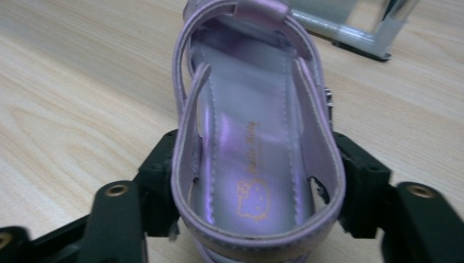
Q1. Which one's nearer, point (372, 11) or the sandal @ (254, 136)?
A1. the sandal @ (254, 136)

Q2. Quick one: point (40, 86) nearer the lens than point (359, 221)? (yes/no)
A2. no

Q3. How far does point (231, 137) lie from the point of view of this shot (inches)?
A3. 3.9 in

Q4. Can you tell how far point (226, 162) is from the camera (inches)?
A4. 3.7 in

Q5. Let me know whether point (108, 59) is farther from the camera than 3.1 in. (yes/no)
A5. yes

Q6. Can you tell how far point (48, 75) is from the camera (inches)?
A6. 6.0 in

